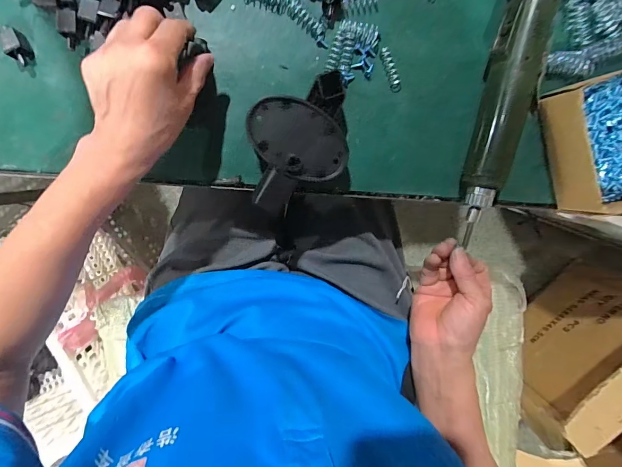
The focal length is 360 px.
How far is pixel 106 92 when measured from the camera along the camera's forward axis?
256mm

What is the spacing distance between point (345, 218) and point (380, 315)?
126 millimetres

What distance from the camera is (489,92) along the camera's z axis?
36.8 centimetres

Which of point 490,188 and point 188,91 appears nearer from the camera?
point 188,91

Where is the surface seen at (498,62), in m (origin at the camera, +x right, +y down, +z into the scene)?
(0.176, -0.163, 0.357)

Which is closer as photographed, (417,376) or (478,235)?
(417,376)

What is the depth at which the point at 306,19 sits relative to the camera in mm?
352

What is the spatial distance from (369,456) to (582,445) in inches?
29.56

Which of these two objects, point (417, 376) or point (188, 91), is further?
point (417, 376)

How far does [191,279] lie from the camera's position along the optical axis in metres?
0.411

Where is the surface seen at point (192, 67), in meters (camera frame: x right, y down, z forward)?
(-0.102, -0.143, 0.295)

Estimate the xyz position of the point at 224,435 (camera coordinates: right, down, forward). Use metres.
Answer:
(-0.054, 0.125, 0.220)

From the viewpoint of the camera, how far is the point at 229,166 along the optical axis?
0.366 m

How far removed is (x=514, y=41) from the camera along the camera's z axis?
0.347 metres

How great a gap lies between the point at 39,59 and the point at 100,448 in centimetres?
34.8

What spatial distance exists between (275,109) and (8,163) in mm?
277

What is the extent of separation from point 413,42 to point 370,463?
1.205ft

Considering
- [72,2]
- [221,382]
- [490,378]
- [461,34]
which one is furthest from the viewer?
[490,378]

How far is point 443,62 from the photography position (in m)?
0.375

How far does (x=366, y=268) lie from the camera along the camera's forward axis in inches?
17.88

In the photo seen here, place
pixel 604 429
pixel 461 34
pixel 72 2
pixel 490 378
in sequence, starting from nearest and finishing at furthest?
pixel 72 2, pixel 461 34, pixel 490 378, pixel 604 429

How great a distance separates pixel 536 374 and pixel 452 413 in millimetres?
878

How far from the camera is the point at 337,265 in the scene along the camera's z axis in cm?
45.8
